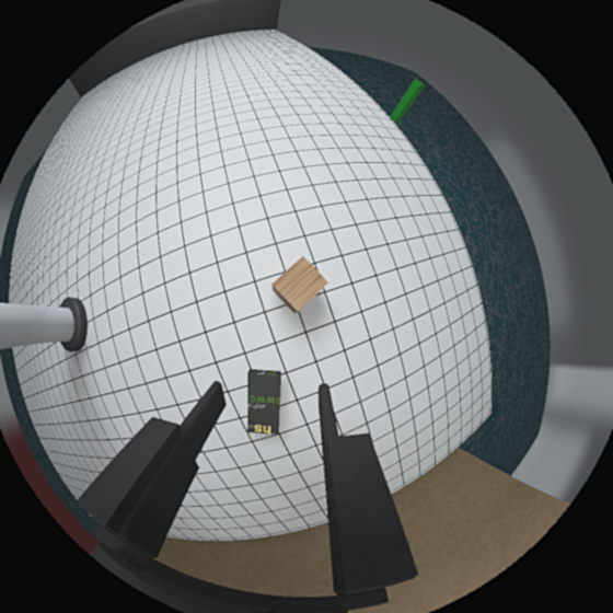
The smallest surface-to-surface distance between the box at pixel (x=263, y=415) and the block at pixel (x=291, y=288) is 0.071 m.
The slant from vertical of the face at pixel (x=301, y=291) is 90°.
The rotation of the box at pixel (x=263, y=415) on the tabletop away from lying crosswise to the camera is 86°.
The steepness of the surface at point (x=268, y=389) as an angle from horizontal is 0°.
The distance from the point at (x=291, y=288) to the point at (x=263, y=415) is 0.147 m.
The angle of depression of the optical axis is 80°.
